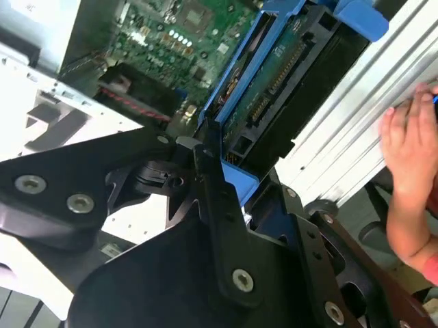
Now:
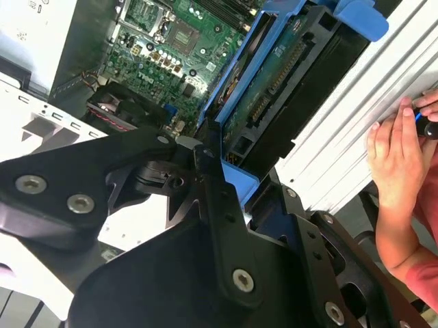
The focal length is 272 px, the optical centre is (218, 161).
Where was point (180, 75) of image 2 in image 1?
[190, 58]
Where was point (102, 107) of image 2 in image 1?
[114, 87]
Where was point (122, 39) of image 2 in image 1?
[132, 19]
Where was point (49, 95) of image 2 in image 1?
[59, 73]
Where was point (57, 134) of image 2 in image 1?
[63, 120]
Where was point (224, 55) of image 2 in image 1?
[237, 35]
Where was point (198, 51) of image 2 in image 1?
[210, 32]
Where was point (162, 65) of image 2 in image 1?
[172, 47]
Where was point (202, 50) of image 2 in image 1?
[215, 31]
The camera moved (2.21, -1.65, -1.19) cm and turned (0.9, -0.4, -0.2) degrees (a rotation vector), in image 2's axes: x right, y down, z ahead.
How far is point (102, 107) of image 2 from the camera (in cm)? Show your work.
Match in image 1: (114, 87)
Lens distortion: small
With the camera's turn undone = (114, 87) rotated by (-0.9, 0.4, 0.2) degrees = (117, 91)
Disparity in y = 91 − 107 = -16 px
Pixels from centre = 91 − 161 = -70 px
Depth = (focal length × move down − pixels from centre × move ahead) ÷ disparity = (272 × (-1.65) − (-70) × (-1.19)) ÷ (-16) = (-448.8 − 83.3) ÷ (-16) = -532.1 ÷ (-16) = 33.3 cm
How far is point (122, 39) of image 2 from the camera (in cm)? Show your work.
Match in image 1: (132, 19)
Lens distortion: small
With the camera's turn undone = (132, 19) rotated by (-0.9, 0.4, 0.2) degrees = (135, 24)
Disparity in y = 24 − 39 = -15 px
Pixels from centre = 24 − 161 = -137 px
Depth = (focal length × move down − pixels from centre × move ahead) ÷ disparity = (272 × (-1.65) − (-137) × (-1.19)) ÷ (-15) = (-448.8 − 163.03) ÷ (-15) = -611.83 ÷ (-15) = 40.8 cm
